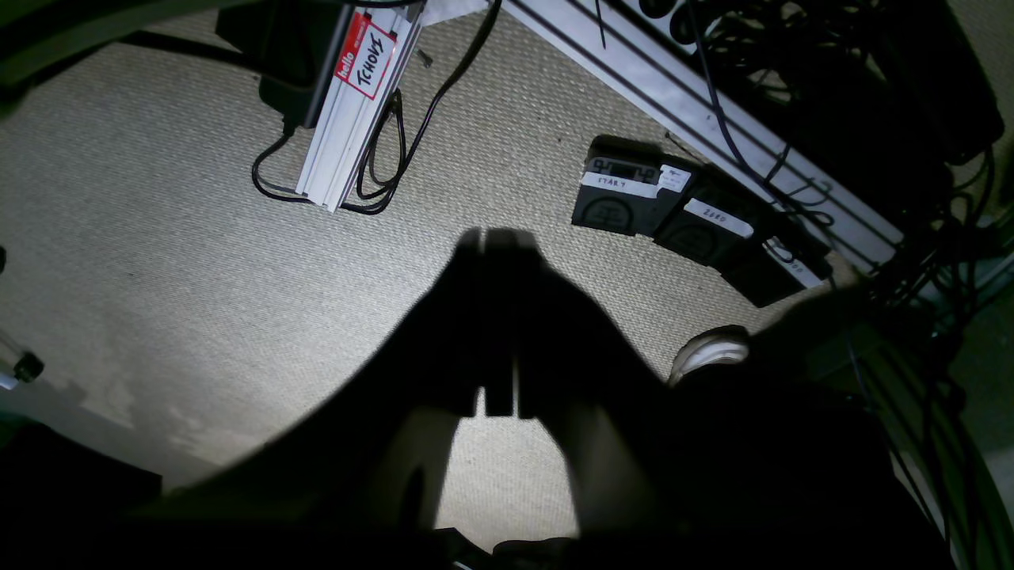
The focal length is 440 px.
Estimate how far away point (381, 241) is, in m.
0.70
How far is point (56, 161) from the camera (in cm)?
67.4
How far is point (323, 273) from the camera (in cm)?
76.0
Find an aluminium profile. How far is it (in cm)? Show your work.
Pixel: (356, 104)
Endpoints: (328, 87), (383, 110)
Span in the image = √((383 − 328)² + (110 − 87)²) = 60 px
Actual span ≈ 6.5 cm
Distance from the camera = focal length × actual span ÷ span in the image = 440 × 6.5 ÷ 60 = 47.7 cm
